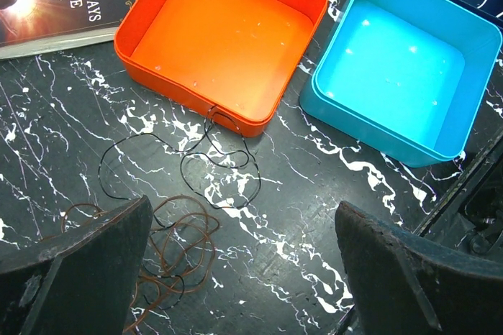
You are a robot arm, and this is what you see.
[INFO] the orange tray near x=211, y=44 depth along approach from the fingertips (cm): 27.9
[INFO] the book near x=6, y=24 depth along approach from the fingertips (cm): 26.8
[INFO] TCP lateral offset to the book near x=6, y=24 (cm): 27.3 left
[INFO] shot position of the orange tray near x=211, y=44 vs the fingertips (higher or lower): higher
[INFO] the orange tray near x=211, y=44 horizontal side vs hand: left
